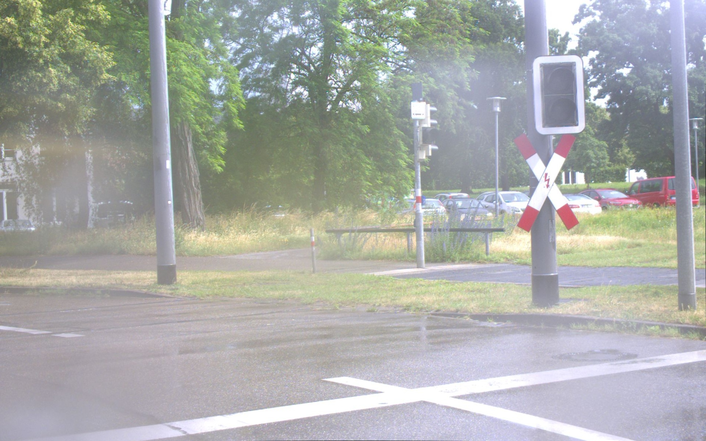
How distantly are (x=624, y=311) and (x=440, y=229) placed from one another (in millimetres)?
13975

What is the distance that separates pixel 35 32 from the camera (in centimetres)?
2516

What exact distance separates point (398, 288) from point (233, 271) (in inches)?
239

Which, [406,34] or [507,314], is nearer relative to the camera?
[507,314]

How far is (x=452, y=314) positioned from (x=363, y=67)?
25.3 meters

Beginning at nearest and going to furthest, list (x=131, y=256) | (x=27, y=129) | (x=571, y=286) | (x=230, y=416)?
(x=230, y=416), (x=571, y=286), (x=27, y=129), (x=131, y=256)

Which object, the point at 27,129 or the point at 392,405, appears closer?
the point at 392,405

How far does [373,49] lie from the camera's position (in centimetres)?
4100

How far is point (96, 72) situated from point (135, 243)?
8.47 metres

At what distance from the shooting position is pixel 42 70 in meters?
25.8

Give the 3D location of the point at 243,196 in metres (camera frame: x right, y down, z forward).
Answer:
(-3.94, -0.73, 46.46)

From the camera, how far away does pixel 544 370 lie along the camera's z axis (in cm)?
1090

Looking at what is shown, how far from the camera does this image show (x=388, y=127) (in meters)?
44.2

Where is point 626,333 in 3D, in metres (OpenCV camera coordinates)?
(2.99, 1.27, 13.67)

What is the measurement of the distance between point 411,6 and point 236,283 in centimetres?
2073

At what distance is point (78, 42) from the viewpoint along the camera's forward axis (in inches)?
1044

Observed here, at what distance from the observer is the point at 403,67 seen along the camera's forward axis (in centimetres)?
4200

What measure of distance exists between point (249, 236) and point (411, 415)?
1045 inches

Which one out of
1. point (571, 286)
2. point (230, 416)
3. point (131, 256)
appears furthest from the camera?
point (131, 256)

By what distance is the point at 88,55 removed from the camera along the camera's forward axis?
27001 millimetres

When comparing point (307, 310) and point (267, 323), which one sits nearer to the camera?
point (267, 323)

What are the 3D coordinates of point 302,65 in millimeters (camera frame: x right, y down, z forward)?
(-1639, -5117, 43082)

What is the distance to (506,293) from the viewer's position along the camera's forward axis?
19.8 m
